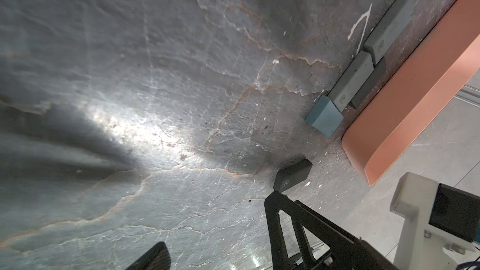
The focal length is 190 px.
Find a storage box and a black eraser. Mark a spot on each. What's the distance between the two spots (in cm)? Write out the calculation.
Storage box: pixel (428, 83), depth ≈ 19.7 cm
Black eraser: pixel (293, 176), depth ≈ 19.3 cm
Gap across the image ≈ 17.0 cm
Depth gap = 19.7 - 19.3 = 0.4 cm
Straight-line distance = √(gap across the image² + depth gap²) = √(17.0² + 0.4²) = 17.0 cm
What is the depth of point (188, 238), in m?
0.162
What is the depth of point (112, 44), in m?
0.065
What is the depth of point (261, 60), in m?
0.104
